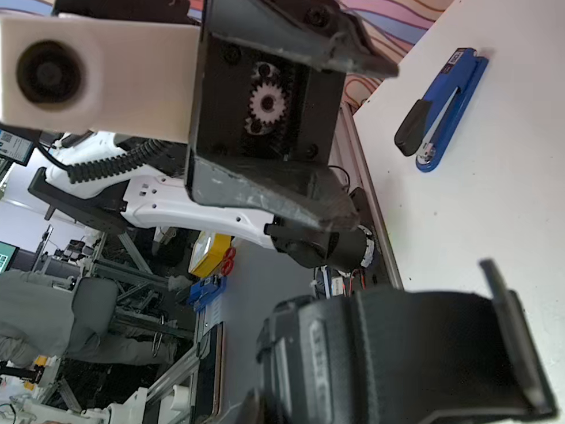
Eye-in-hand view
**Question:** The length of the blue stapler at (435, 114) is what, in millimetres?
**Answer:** I'd put the blue stapler at (435, 114) at 146 millimetres.

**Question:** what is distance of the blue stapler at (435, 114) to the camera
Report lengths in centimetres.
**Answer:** The camera is 48.6 centimetres from the blue stapler at (435, 114).

